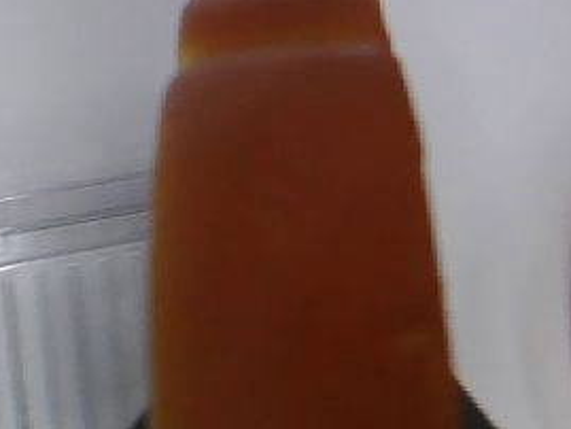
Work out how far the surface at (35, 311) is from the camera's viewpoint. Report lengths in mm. 373 millimeters.
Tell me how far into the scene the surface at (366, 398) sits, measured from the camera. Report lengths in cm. 6.4 centimeters.
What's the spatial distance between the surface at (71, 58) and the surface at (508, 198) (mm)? 174 millimeters.
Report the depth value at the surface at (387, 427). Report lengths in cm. 6.4 centimeters.
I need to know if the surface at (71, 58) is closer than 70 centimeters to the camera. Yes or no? Yes.
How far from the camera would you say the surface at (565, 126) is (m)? 0.411 meters.
